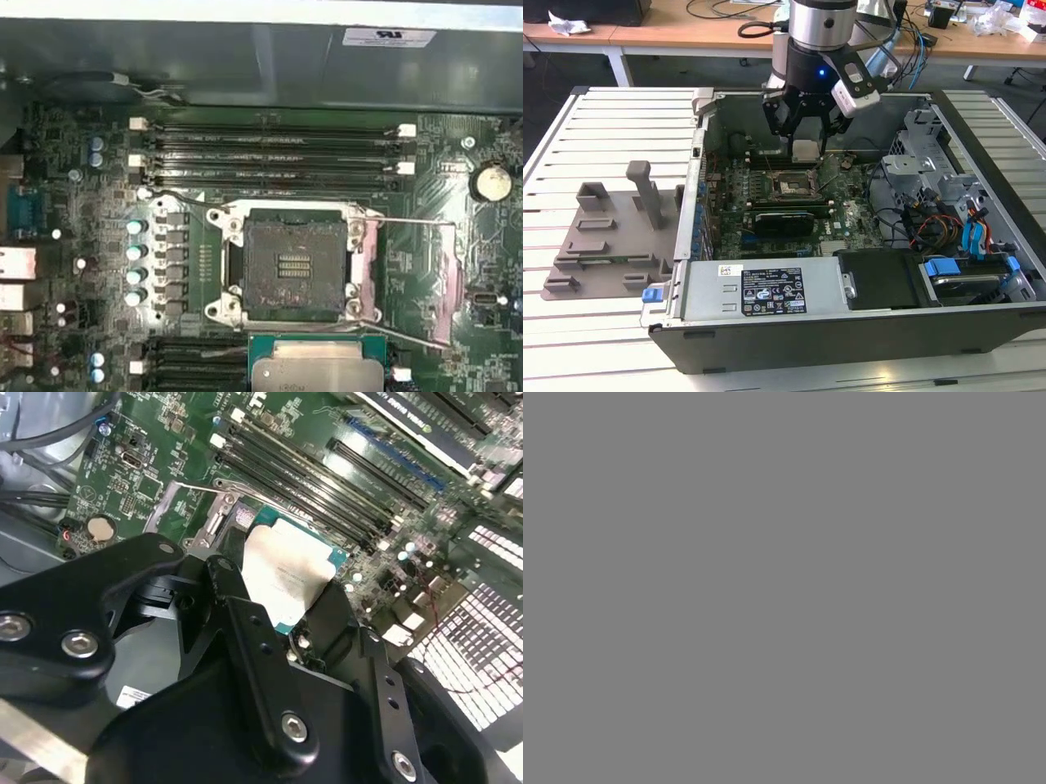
In this image, the depth of the motherboard @ <466, 326> is roughly 267 millimetres.
The depth of the socket @ <288, 265> is 270 millimetres.
The distance from the camera to the shiny metal plate @ <448, 284> is 266 millimetres.
Pixel <477, 320> sits 267 millimetres from the camera.
From where the picture was taken, pixel <295, 291> is about 270 millimetres away.
The direct distance between pixel <421, 353> and the socket @ <288, 265> works out to 95 millimetres.
Seen from the camera, pixel <421, 353> lies at a depth of 268 millimetres.
The distance between the lens and pixel <110, 101> is 279 millimetres.
